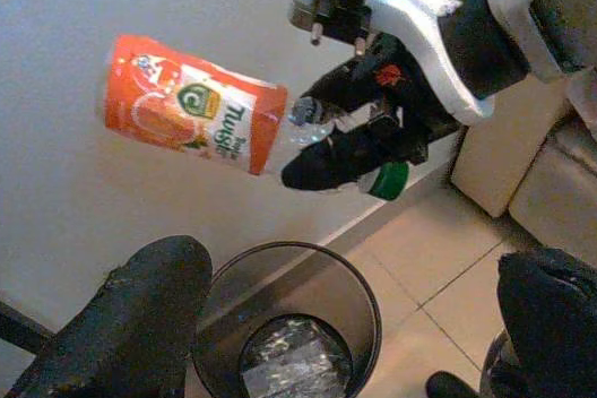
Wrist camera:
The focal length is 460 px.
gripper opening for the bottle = 50 mm
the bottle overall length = 110 mm
